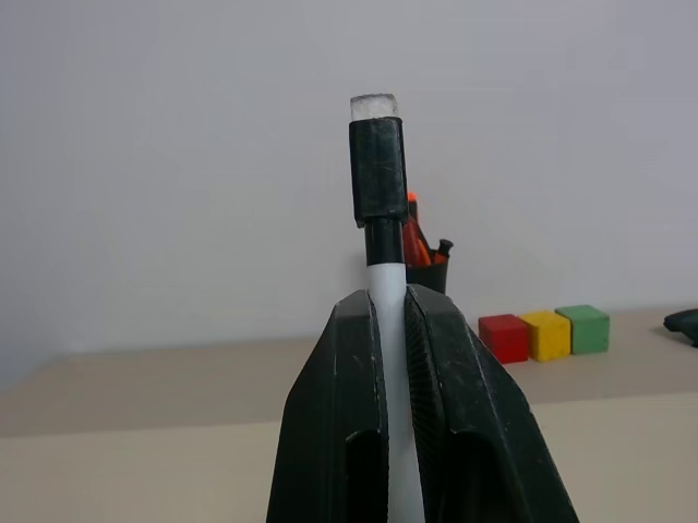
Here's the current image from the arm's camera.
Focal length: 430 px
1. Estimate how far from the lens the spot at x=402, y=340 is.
9.5 centimetres.
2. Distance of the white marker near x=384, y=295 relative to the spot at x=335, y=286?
42.9 centimetres.
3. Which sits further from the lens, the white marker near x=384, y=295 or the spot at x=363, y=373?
The white marker near x=384, y=295.
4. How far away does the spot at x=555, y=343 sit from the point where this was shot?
44.5 centimetres.
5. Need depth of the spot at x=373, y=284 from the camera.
10.0 centimetres.
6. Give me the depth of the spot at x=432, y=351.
7.0 centimetres.
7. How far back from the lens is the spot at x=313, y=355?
7.2 centimetres.
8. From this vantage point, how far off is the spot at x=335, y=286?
52.5 centimetres.
